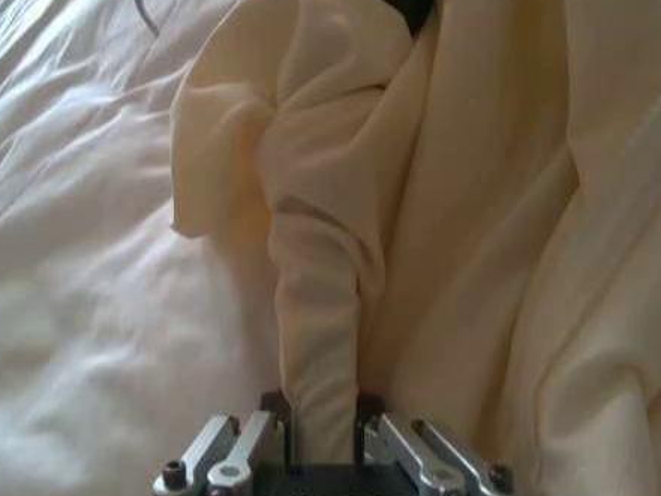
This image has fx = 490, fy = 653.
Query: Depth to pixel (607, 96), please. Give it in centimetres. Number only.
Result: 19.0
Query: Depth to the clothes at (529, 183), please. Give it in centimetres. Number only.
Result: 19.8
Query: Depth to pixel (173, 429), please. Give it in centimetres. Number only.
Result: 22.3
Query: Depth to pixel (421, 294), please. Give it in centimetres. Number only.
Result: 20.2
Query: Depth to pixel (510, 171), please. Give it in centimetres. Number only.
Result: 20.2
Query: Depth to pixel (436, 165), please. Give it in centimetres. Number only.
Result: 20.1
